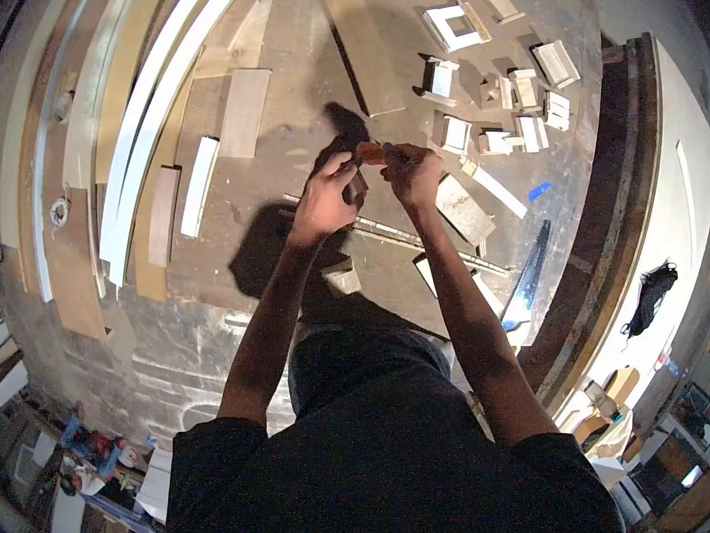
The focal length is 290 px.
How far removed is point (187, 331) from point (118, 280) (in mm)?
942

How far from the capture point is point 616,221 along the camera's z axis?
2.621 feet

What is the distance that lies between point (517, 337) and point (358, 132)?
61.5 centimetres

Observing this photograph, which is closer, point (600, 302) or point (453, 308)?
point (453, 308)

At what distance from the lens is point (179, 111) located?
1.402 feet

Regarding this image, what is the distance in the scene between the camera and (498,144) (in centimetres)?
49.2

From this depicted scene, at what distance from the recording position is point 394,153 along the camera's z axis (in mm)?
410

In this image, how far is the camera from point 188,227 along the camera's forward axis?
0.51 meters

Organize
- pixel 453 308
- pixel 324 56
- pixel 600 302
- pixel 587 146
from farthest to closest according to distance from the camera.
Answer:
pixel 600 302
pixel 587 146
pixel 324 56
pixel 453 308

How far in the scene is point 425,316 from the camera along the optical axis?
2.050 ft

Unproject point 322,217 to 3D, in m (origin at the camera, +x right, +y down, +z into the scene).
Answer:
(-0.047, -0.072, 0.424)

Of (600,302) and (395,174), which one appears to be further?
(600,302)

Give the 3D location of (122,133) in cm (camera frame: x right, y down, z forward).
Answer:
(-46.0, -26.1, 38.9)

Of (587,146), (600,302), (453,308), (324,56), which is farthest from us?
(600,302)

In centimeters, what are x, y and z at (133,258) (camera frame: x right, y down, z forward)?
(-49.0, -1.9, 50.7)

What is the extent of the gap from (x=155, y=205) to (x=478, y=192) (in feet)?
2.16

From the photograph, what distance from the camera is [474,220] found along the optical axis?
0.55 m

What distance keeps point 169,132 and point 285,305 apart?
411mm

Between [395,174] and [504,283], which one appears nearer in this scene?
[395,174]

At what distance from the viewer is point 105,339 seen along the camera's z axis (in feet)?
3.63

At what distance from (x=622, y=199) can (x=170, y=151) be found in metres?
1.45

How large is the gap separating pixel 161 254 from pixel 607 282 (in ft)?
4.69

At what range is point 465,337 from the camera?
37.0 cm
